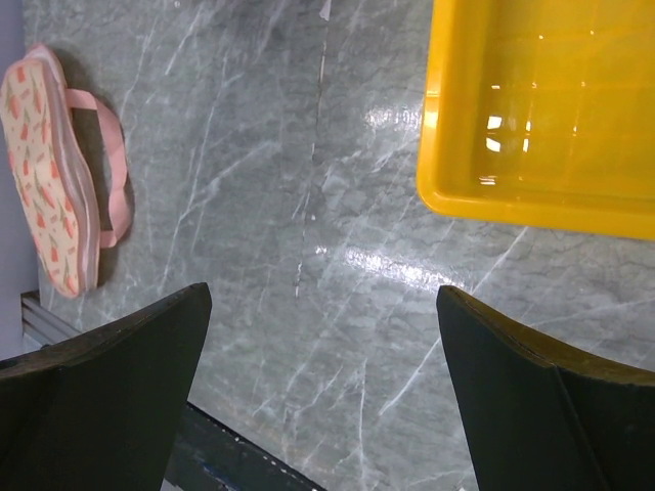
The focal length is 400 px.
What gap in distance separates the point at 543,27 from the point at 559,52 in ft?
0.06

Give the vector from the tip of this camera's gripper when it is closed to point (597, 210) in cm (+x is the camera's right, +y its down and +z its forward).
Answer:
(12.6, -3.4, 3.5)

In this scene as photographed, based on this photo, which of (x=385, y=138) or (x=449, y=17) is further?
(x=385, y=138)

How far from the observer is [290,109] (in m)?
0.34

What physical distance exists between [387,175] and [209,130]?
0.639 ft

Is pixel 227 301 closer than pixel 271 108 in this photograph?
No

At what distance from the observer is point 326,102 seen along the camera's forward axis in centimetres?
31.9

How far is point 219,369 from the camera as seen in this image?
0.43 meters

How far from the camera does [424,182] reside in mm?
223

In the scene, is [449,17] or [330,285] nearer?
[449,17]

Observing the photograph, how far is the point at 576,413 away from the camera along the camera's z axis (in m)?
0.06

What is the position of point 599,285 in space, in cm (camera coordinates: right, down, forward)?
(15.9, 2.6, 24.0)

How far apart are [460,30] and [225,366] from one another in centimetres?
37.6

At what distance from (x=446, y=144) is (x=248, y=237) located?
0.22 m

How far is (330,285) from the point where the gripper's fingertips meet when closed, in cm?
19.5

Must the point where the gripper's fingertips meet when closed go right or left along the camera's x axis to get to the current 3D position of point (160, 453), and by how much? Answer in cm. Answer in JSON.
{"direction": "left", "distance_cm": 4.3}

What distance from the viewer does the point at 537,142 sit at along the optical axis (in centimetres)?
24.4

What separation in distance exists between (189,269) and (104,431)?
1.214ft

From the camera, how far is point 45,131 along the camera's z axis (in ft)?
1.59

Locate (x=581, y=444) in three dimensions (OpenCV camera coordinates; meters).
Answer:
(0.038, 0.031, 0.062)

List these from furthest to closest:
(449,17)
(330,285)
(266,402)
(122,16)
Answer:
(122,16) > (266,402) > (330,285) > (449,17)

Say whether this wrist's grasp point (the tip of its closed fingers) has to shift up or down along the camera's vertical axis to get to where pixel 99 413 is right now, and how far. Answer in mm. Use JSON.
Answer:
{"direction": "down", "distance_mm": 17}

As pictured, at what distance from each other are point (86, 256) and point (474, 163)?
463 mm

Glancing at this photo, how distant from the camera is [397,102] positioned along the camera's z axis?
289 mm

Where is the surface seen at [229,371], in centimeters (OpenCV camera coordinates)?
(-11.2, 13.7, 42.8)

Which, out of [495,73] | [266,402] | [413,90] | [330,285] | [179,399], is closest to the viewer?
[179,399]

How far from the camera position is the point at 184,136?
16.16 inches
